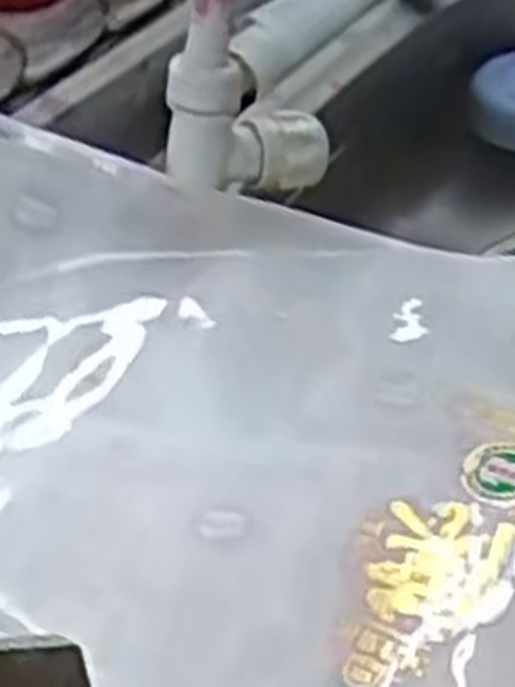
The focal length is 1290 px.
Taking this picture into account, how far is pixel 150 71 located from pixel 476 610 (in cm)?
42.4

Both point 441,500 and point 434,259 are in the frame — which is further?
point 434,259

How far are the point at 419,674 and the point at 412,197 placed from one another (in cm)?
44.7

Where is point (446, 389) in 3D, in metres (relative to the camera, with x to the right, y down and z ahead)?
(0.082, 0.020, 0.556)

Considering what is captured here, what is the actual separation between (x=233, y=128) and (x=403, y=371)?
0.164 metres

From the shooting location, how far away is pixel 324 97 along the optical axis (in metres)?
0.826

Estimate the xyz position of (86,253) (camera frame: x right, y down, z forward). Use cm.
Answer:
(-8.2, -4.3, 63.7)

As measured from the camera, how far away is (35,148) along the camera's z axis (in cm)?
65.1

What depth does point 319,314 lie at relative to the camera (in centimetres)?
61.2

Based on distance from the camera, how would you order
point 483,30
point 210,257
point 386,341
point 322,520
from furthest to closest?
point 483,30, point 210,257, point 386,341, point 322,520

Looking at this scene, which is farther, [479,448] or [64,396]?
[64,396]

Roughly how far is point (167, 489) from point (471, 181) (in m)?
0.412

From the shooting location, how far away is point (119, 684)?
449 mm

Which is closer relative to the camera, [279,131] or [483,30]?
[279,131]

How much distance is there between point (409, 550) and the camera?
1.619 ft

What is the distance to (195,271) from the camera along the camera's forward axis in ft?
2.100

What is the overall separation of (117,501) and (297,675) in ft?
0.372

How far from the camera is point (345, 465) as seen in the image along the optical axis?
531mm

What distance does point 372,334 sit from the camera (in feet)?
1.941

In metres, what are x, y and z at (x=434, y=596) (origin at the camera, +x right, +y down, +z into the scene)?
(0.066, 0.095, 0.476)

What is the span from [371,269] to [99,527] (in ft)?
0.681

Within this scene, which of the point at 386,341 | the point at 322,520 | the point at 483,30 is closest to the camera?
the point at 322,520

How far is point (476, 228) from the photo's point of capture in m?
0.838
